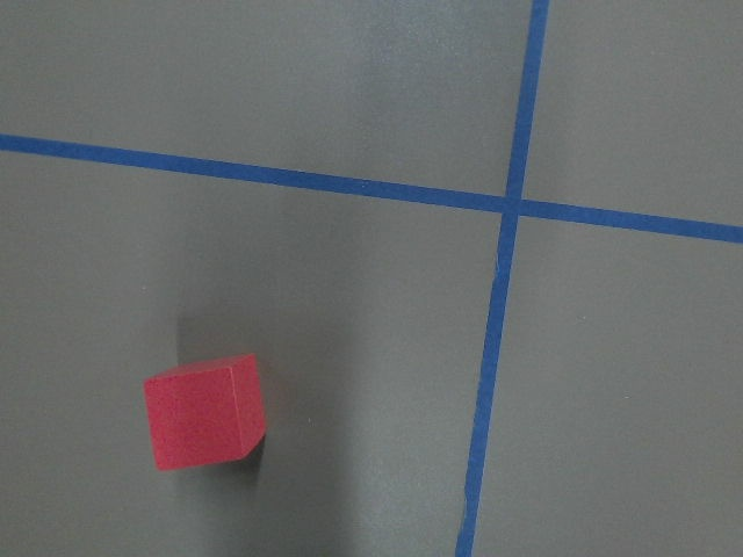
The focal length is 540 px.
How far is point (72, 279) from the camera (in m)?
0.344
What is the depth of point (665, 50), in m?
0.330
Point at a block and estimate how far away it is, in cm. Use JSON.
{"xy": [204, 405], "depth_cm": 29.3}
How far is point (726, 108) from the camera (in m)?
0.329
